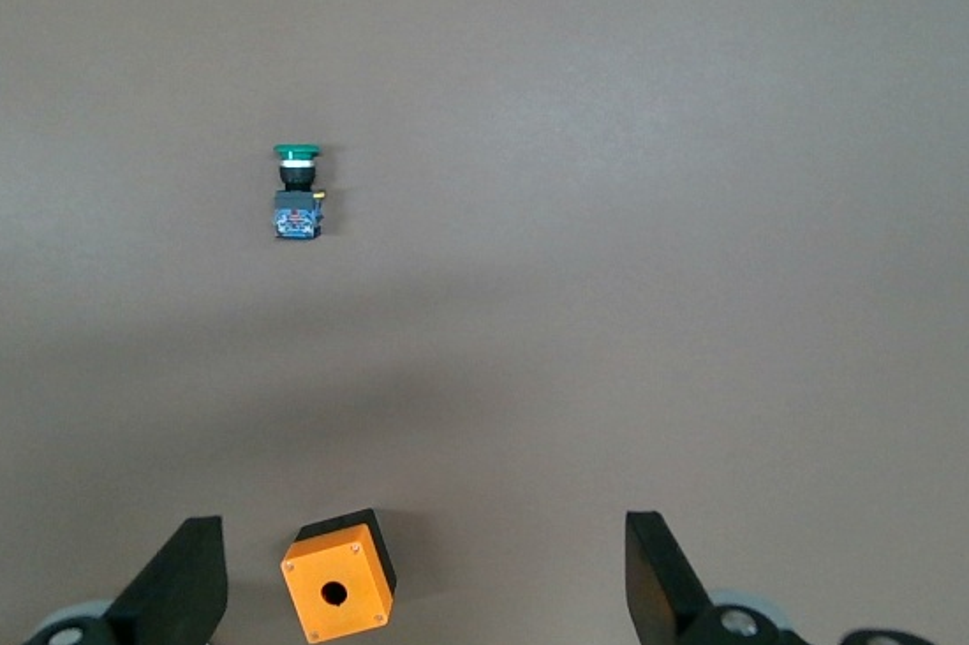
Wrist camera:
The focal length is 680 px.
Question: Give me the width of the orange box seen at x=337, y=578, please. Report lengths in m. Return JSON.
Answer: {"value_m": 0.087}

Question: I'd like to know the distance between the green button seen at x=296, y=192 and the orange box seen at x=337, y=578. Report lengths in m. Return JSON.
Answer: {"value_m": 0.327}

